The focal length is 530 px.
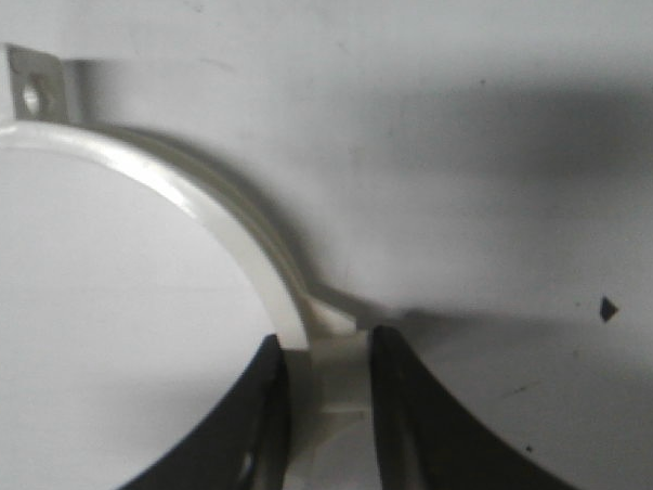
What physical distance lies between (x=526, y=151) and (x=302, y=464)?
0.288ft

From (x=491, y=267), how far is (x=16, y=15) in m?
0.131

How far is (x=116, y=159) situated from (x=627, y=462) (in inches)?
5.57

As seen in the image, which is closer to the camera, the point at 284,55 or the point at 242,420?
the point at 242,420

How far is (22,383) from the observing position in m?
0.146

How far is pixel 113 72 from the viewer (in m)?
0.129

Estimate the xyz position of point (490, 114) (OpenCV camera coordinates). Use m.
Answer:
(0.039, -0.031, 0.126)

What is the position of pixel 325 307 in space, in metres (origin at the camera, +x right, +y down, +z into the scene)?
(0.000, 0.014, 0.120)

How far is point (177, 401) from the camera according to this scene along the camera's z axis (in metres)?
0.143

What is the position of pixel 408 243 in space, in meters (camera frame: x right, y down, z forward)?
(0.020, 0.000, 0.132)

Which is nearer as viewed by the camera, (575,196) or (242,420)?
(242,420)

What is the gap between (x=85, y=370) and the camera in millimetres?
144

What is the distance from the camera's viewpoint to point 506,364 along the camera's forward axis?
0.444 feet

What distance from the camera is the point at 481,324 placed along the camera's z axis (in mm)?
134

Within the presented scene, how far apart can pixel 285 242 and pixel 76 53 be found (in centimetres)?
6.8

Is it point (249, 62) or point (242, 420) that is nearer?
point (242, 420)

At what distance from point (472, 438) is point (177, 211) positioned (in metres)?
0.090

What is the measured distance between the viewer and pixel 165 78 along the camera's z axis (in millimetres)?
129

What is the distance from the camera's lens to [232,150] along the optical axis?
0.131m

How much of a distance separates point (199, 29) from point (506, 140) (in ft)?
0.255

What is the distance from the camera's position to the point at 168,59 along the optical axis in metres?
0.128
